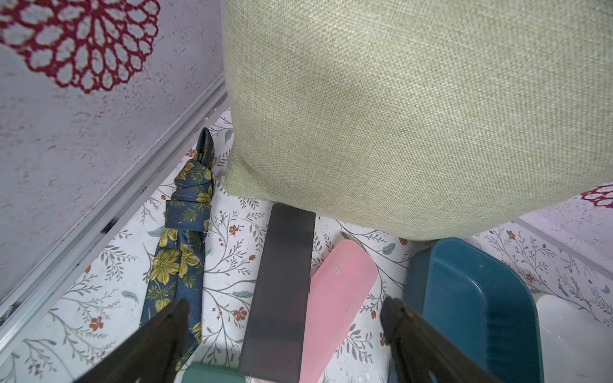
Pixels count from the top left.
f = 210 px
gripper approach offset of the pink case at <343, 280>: 15 cm
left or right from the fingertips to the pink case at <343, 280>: right
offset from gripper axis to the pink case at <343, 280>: right 7 cm; down 16 cm
